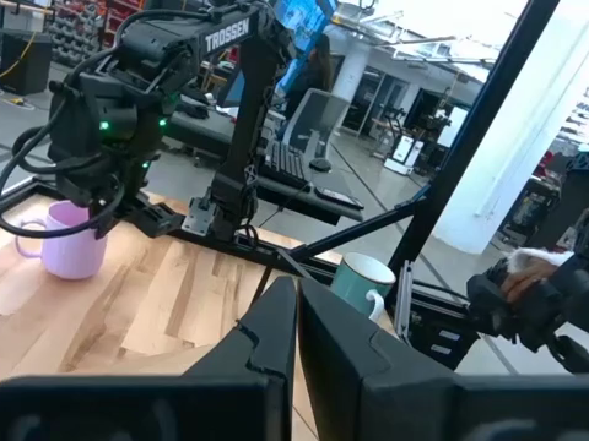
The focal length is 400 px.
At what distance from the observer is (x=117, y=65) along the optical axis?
0.380 metres

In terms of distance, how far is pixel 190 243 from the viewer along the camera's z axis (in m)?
0.787

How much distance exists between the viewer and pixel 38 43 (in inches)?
157.57

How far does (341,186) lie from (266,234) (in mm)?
563

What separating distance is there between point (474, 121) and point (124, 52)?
0.634 meters

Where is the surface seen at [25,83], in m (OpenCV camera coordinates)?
(-2.886, -1.468, 3.993)

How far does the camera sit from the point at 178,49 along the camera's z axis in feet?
1.313

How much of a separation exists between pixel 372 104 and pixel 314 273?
490.1 cm

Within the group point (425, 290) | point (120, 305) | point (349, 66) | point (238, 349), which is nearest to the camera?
point (238, 349)

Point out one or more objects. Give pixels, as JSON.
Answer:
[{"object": "cup", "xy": [69, 239]}]

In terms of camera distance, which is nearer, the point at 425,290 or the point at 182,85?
the point at 182,85

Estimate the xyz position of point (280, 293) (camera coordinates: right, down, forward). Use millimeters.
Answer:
(-4, 17, 94)

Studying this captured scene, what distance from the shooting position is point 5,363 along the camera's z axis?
1.300 ft

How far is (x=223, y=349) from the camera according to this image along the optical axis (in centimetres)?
6.4

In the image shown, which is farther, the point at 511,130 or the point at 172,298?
the point at 511,130

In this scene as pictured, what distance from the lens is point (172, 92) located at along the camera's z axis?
1.388 ft

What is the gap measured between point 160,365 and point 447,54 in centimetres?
570.7

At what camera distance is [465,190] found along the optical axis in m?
4.478
